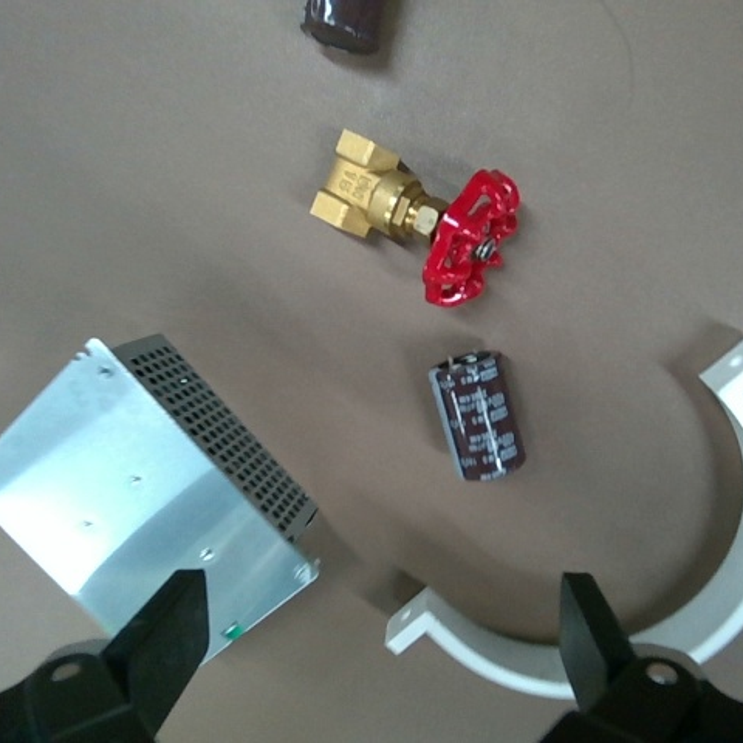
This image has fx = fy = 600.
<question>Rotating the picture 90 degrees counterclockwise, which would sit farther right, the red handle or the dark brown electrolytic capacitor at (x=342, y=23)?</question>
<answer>The red handle</answer>
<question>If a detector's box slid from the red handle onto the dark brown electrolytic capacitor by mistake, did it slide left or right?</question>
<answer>Left</answer>
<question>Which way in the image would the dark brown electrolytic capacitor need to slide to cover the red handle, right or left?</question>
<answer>Right</answer>
